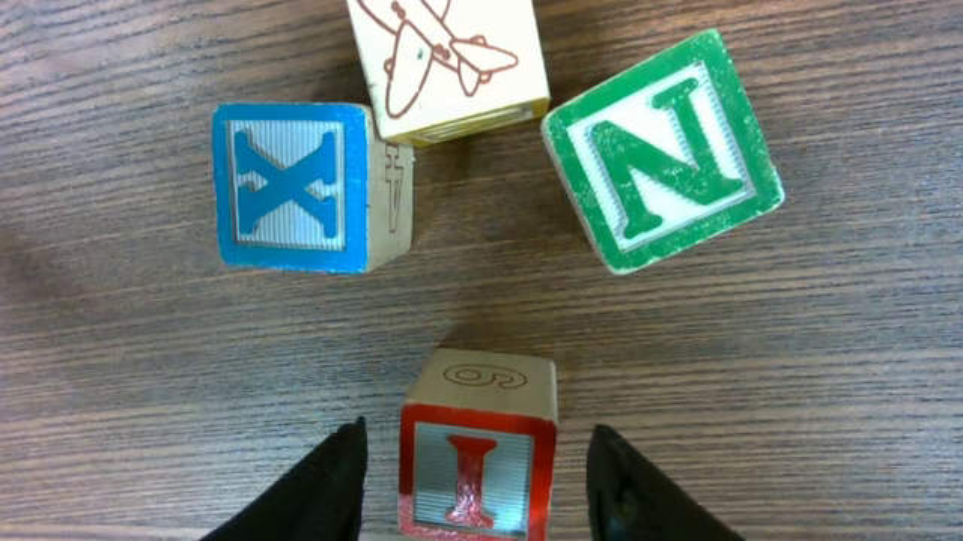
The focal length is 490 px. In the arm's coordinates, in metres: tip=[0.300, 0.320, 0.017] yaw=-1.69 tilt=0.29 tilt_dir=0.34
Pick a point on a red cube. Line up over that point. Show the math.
Red cube: pixel (479, 451)
Where the gripper would land: (475, 447)
Error right in the image: about 0.002 m
Error up in the image: about 0.001 m
Image right, in the arm's axes = (cos(yaw), sin(yaw)) = (cos(-1.69), sin(-1.69)) = (-0.119, -0.993)
Image up, in the arm's axes = (-sin(yaw), cos(yaw)) = (0.993, -0.119)
Move = error right * image right + error up * image up = 0.002 * (-0.119, -0.993) + 0.001 * (0.993, -0.119) = (0.001, -0.002) m
Goal = tip + move = (0.300, 0.320) + (0.001, -0.002) = (0.301, 0.318) m
Length of the move = sqrt(0.001^2 + (-0.002)^2) = 0.002 m
Lined up before moving (within 0.02 m)? 0.002 < 0.02, so yes
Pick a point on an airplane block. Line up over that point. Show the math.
Airplane block: pixel (450, 113)
Where the gripper would land: (475, 447)
Error right in the image: about -0.003 m
Error up in the image: about 0.062 m
Image right, in the arm's axes = (cos(yaw), sin(yaw)) = (cos(-1.69), sin(-1.69)) = (-0.119, -0.993)
Image up, in the arm's axes = (-sin(yaw), cos(yaw)) = (0.993, -0.119)
Move = error right * image right + error up * image up = -0.003 * (-0.119, -0.993) + 0.062 * (0.993, -0.119) = (0.062, -0.004) m
Goal = tip + move = (0.300, 0.320) + (0.062, -0.004) = (0.362, 0.316) m
Length of the move = sqrt(0.062^2 + (-0.004)^2) = 0.062 m
Lined up before moving (within 0.02 m)? 0.062 >= 0.02, so no
